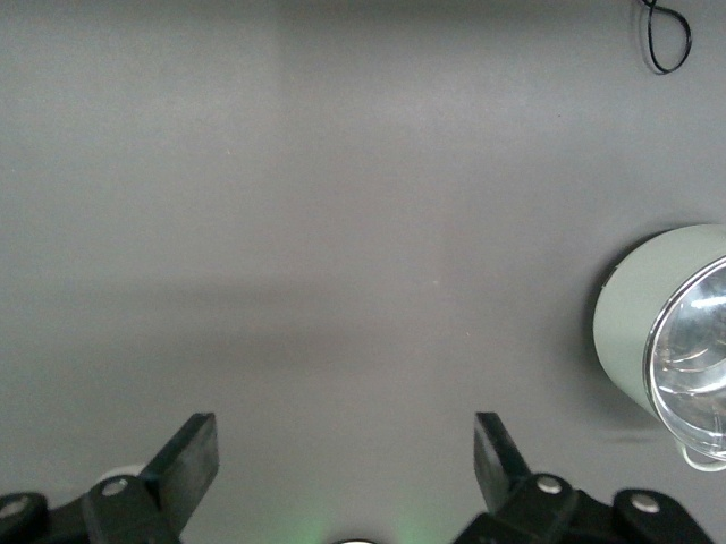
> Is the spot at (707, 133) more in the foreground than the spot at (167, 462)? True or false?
false
